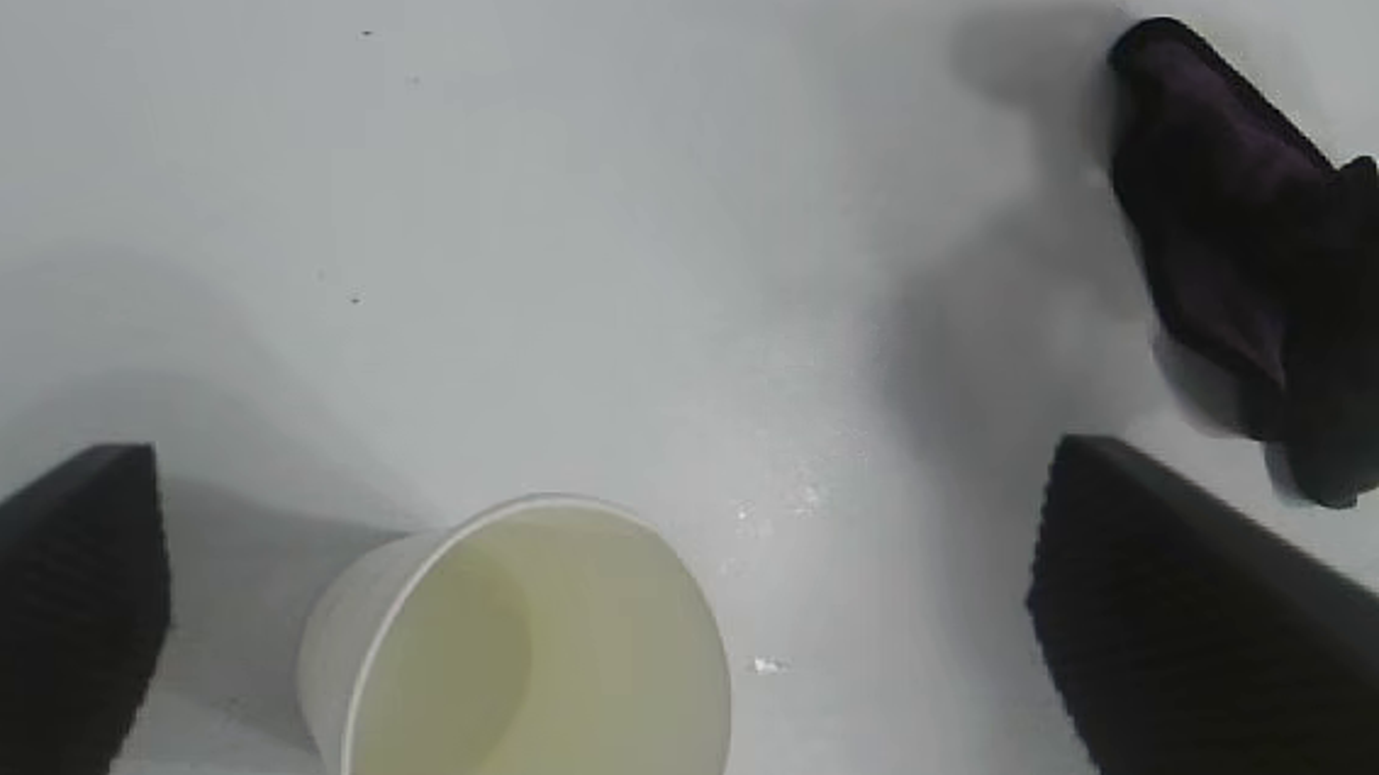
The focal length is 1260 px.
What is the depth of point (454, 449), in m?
0.29
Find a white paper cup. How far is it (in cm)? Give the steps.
Location: (515, 673)
Opposite edges: (298, 673), (727, 673)
Apparent size = 727 - 298 = 429 px
Physical size ≈ 8.7 cm
Depth = focal length · physical size / apparent size = 1260 · 8.7 / 429 = 25.6 cm
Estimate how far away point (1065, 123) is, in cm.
38.8
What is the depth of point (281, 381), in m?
0.27
